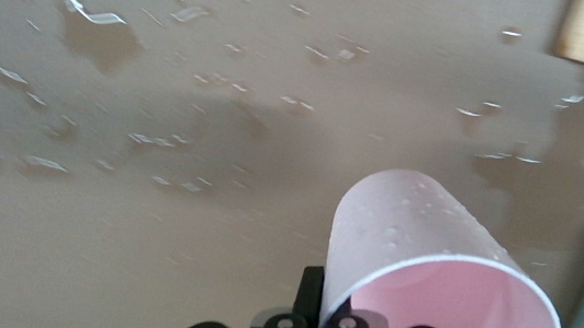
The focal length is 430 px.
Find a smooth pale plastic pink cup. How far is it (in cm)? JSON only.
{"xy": [413, 260], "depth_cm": 11.4}
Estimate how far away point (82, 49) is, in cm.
27.3
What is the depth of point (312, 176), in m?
0.315
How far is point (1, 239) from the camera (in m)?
0.316
